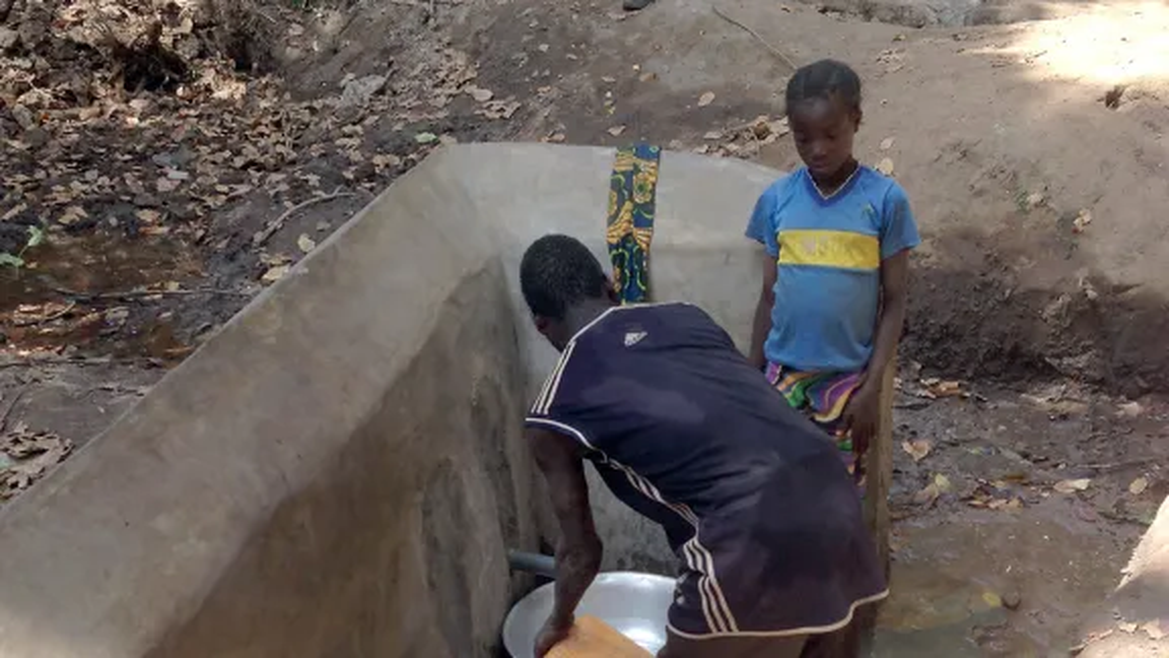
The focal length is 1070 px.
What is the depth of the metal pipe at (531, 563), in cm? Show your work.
Endpoints: (507, 557), (555, 568)
Physical size ≈ 14.5 cm
Apparent size = √((555 - 507)² + (568 - 557)²) = 49 px
Distance = focal length × physical size / apparent size = 1070 × 14.5 / 49 = 316.6 cm
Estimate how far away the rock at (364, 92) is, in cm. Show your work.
Endpoints: (340, 96), (384, 85)
Physical size ≈ 35.7 cm
Apparent size = √((384 - 340)² + (96 - 85)²) = 45 px
Distance = focal length × physical size / apparent size = 1070 × 35.7 / 45 = 848.9 cm
